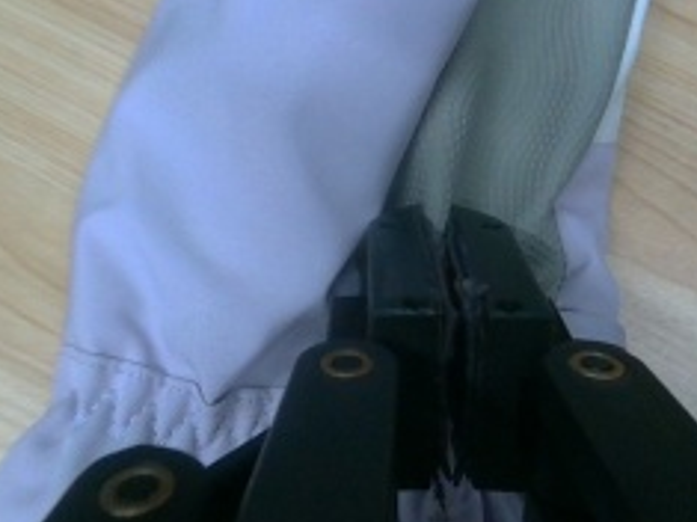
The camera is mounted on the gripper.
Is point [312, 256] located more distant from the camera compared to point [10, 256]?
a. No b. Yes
a.

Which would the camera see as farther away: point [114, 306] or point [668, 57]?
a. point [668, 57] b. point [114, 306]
a.

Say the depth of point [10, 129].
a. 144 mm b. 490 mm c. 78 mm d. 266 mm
a.

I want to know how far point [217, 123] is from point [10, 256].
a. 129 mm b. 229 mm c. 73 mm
c.

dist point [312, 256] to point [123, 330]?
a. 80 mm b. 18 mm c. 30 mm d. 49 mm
c.

